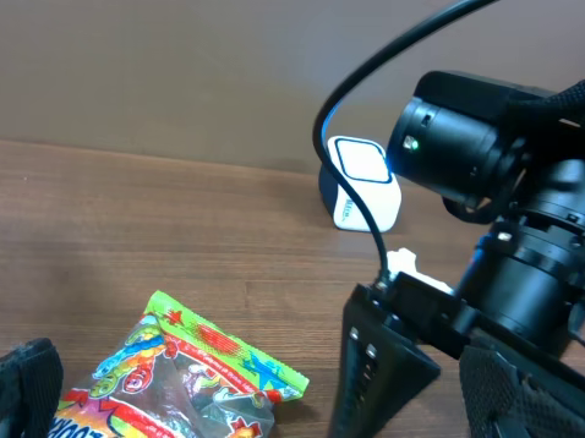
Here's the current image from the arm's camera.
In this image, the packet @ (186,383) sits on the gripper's left.
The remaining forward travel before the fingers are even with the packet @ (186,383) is 11.7cm.
